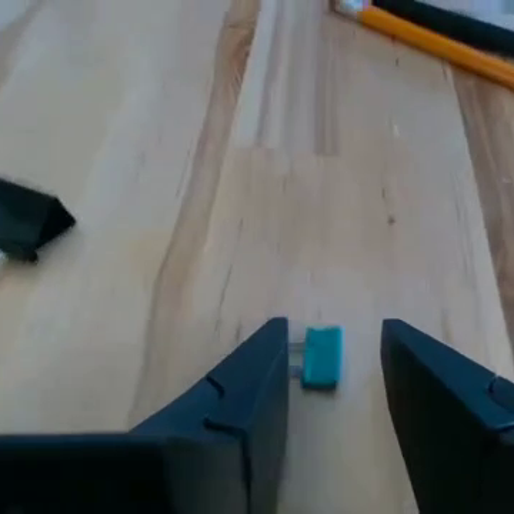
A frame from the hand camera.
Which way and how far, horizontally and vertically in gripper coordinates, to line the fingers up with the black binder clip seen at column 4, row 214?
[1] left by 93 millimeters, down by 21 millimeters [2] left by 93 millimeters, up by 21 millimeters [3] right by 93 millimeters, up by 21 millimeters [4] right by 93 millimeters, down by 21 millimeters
[2]

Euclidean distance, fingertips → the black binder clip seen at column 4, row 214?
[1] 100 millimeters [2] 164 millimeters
[1]

